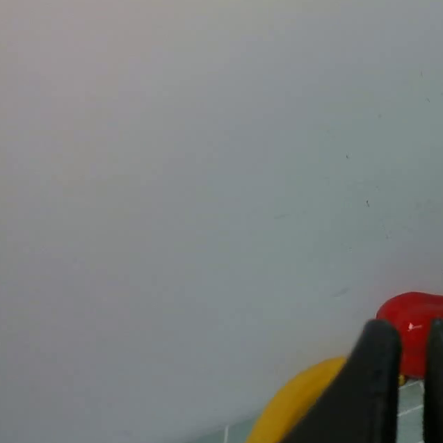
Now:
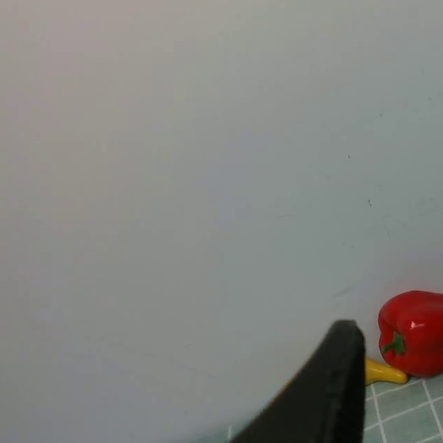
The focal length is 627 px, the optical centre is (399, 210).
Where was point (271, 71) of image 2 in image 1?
[270, 70]
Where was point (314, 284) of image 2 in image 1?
[312, 284]
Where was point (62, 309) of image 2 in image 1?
[58, 308]
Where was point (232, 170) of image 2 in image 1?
[230, 169]
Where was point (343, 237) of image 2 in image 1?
[341, 237]
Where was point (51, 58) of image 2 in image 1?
[48, 55]
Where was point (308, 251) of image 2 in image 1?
[306, 251]
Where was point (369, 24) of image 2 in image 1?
[369, 24]
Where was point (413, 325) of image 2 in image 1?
[411, 326]
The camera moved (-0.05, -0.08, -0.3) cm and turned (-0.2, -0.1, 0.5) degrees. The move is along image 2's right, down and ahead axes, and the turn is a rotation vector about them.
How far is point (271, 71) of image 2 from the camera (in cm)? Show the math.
In image 1: (270, 70)
Lens distortion: small
Corrected for the turn = (270, 70) rotated by (0.2, 0.1, -0.5) degrees = (270, 69)
Disparity in y = 69 - 71 = -2 px, too small to triangulate
Depth: about 52.9 cm
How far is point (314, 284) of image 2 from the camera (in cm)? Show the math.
In image 1: (312, 284)
Lens distortion: small
Corrected for the turn = (312, 284) rotated by (0.2, 0.1, -0.5) degrees = (314, 283)
Disparity in y = 283 - 284 = -1 px, too small to triangulate
Depth: about 60.5 cm
